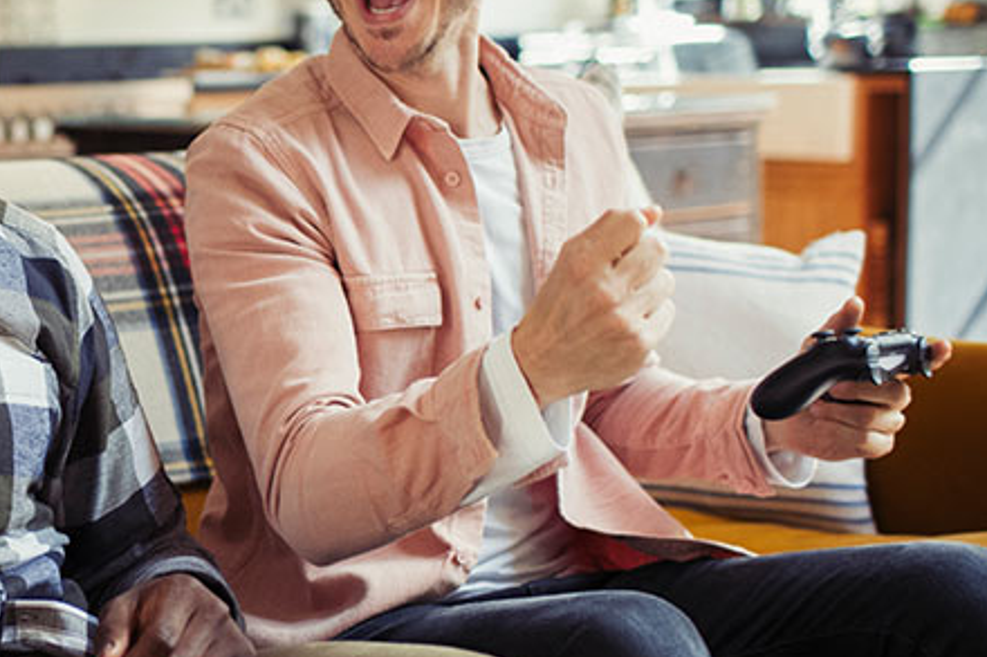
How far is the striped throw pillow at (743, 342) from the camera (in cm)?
225.2
